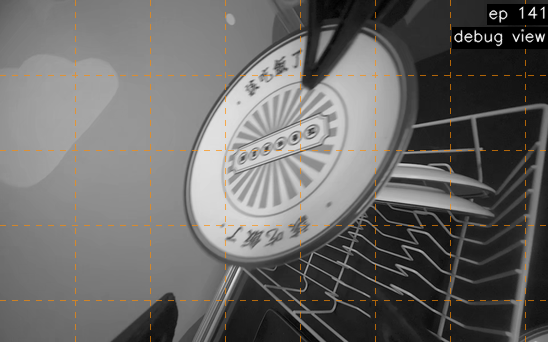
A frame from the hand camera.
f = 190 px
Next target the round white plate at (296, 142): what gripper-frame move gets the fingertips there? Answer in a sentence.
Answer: The three-part move needed to put the fingertips on the round white plate at (296, 142) is 2.1 cm to the right, 4.4 cm up and 9.3 cm forward.
